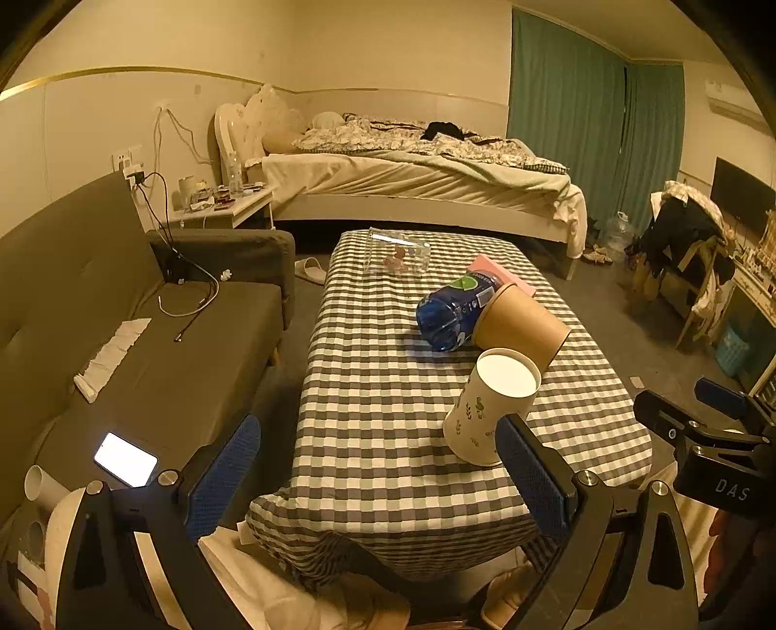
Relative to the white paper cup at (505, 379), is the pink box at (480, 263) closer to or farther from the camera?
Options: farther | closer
farther
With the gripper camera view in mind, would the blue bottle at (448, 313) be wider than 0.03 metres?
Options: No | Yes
Yes
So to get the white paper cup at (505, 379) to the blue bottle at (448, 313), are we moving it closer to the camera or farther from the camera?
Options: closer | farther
farther
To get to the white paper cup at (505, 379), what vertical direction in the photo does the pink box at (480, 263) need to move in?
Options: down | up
down
